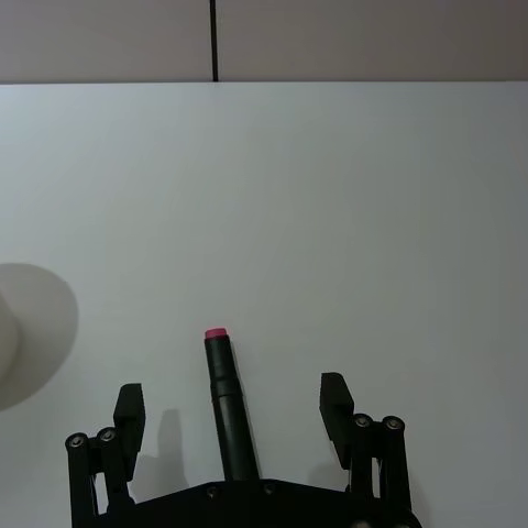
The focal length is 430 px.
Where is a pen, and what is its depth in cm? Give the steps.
Location: (230, 413)
Edge pixels: (213, 408), (243, 402)
Size in pixels = √((243 − 213)² + (408 − 402)²) = 31 px
Actual size ≈ 1.5 cm
Depth = focal length × actual size ÷ size in pixels = 430 × 1.5 ÷ 31 = 20.8 cm
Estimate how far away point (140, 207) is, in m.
0.302
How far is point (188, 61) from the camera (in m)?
0.350
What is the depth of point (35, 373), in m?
0.242
